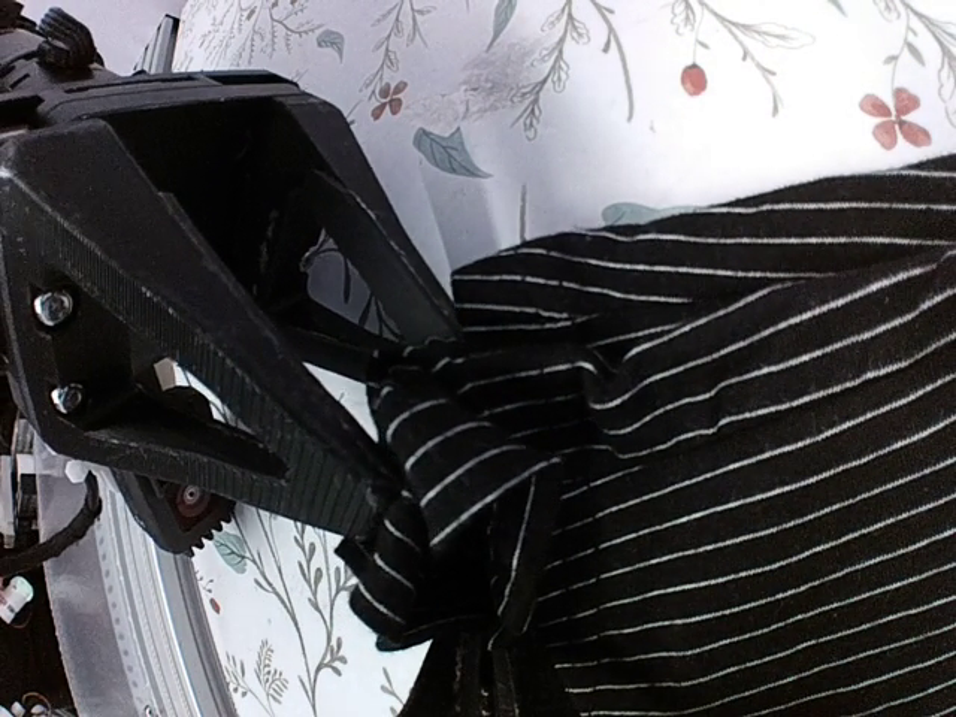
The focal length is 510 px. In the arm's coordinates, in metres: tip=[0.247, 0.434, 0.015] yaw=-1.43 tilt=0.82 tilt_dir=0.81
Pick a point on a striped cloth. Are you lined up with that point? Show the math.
Striped cloth: pixel (675, 459)
Going straight down, the gripper lands at: (487, 615)
Gap right in the picture ≈ 0.038 m
Gap up in the picture ≈ 0.031 m
Picture right, in the arm's axes = (cos(yaw), sin(yaw)) = (cos(-1.43), sin(-1.43)) = (0.140, -0.990)
Picture up, in the arm's axes = (-sin(yaw), cos(yaw)) = (0.990, 0.140)
Move = gap right * picture right + gap up * picture up = 0.038 * (0.140, -0.990) + 0.031 * (0.990, 0.140) = (0.036, -0.033) m
Goal = tip + move = (0.247, 0.434) + (0.036, -0.033) = (0.283, 0.401) m
Length of the move = sqrt(0.036^2 + (-0.033)^2) = 0.049 m
Lined up (within 0.02 m)? 0.049 >= 0.02, so no
